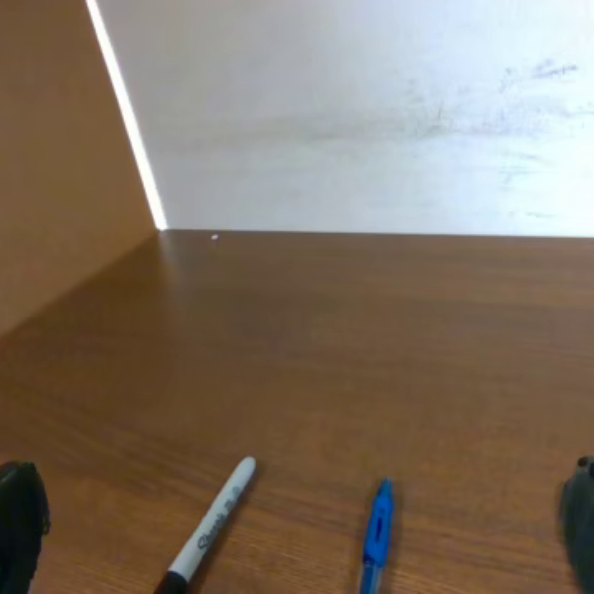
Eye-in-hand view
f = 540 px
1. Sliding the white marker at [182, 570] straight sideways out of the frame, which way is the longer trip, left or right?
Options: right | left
right
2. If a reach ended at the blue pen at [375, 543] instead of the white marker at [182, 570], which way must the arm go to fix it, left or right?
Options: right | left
left
